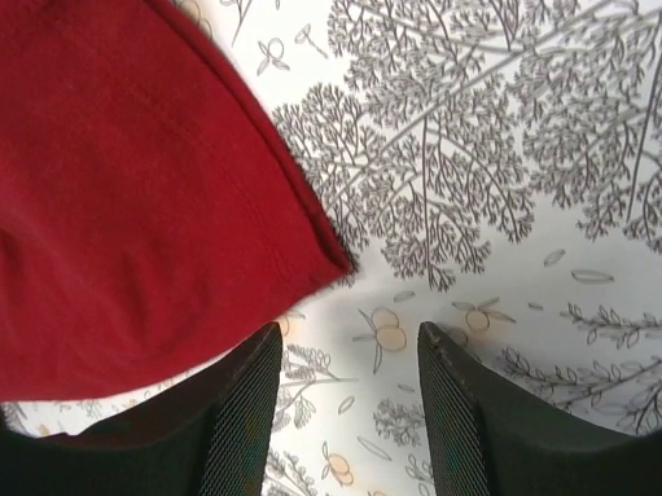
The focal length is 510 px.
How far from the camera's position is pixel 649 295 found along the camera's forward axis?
112mm

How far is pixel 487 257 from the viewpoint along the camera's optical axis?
0.433 feet

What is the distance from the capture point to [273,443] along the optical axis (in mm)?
210

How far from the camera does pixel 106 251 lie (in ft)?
0.635

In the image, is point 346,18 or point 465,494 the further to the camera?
point 346,18

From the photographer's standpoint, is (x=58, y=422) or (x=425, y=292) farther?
(x=58, y=422)

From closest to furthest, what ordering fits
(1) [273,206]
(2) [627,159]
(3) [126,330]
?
(2) [627,159]
(1) [273,206]
(3) [126,330]

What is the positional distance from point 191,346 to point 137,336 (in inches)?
0.92

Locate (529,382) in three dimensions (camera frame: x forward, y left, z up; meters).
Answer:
(0.135, -0.054, -0.037)

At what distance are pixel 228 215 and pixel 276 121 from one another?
0.037 meters

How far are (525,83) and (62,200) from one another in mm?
158

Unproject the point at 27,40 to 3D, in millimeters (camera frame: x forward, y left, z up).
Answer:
(164, 94, 64)

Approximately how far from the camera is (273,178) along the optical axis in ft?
0.529

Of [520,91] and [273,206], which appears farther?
[273,206]

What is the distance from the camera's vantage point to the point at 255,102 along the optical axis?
0.160 m

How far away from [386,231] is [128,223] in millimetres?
99

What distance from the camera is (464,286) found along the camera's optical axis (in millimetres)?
139

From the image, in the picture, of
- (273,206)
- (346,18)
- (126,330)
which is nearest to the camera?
(346,18)

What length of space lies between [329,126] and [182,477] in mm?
107

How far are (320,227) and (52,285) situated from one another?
0.577 ft

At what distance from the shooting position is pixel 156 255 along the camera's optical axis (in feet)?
0.634

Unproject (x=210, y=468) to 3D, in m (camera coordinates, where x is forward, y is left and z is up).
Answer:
(0.077, 0.018, -0.034)

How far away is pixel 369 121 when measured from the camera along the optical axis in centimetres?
14.0
